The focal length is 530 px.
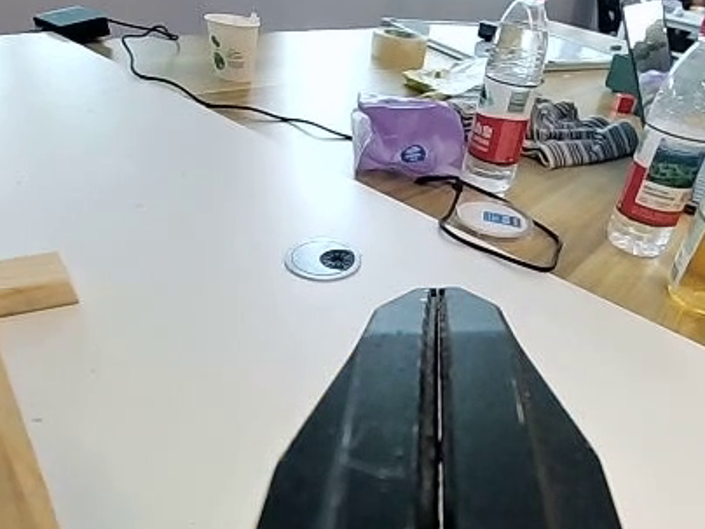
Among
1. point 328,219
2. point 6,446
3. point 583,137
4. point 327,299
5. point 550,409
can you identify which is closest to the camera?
point 550,409

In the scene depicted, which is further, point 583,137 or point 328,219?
point 583,137

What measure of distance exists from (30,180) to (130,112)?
18.8 centimetres

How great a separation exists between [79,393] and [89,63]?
0.637 m

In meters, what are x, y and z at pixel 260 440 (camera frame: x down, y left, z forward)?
(0.092, 0.047, 0.285)

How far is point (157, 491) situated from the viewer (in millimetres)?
260

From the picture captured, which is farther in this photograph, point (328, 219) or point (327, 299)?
point (328, 219)

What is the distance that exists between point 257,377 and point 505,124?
39.0 centimetres

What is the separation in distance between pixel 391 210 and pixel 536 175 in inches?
10.10

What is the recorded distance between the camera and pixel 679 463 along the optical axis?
278 mm

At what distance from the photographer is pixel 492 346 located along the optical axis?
2.99 inches

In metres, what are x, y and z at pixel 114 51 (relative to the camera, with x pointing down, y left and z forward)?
(-0.324, 0.358, 0.890)

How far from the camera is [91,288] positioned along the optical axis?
38.7 centimetres

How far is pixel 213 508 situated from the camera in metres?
0.253

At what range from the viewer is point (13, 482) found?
0.531 feet

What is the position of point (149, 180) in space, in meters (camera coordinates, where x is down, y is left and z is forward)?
(-0.076, 0.183, 0.526)

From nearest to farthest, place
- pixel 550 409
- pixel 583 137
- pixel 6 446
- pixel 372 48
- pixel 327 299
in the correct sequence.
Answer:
pixel 550 409 → pixel 6 446 → pixel 327 299 → pixel 583 137 → pixel 372 48

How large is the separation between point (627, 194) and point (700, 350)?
18.5 centimetres

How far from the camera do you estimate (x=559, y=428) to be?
0.063 m

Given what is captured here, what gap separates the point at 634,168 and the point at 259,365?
1.280 ft

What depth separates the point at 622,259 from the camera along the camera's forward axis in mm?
497

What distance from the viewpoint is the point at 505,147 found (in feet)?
1.880

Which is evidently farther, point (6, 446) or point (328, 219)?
point (328, 219)
